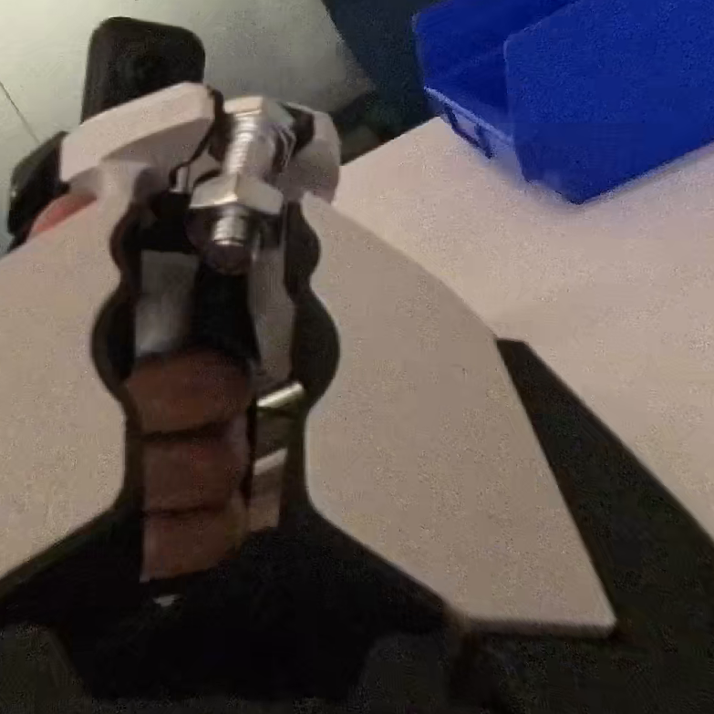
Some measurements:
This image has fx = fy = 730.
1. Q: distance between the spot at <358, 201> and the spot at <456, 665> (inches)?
20.0 inches
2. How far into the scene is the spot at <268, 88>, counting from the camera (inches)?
51.3 inches
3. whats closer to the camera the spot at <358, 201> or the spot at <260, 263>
The spot at <260, 263>
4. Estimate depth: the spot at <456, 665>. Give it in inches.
2.8 inches
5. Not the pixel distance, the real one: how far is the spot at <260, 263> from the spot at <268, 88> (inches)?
48.5 inches
